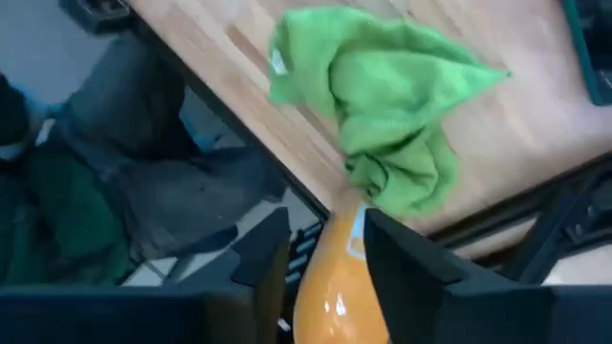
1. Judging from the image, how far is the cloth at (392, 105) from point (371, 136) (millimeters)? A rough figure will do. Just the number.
33
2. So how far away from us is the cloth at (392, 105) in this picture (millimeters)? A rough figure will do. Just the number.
268
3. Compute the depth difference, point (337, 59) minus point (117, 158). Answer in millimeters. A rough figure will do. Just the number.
-194
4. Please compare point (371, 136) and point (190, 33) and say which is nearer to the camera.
point (371, 136)
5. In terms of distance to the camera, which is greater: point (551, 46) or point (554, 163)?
point (554, 163)
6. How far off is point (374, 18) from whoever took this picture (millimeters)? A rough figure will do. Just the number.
249
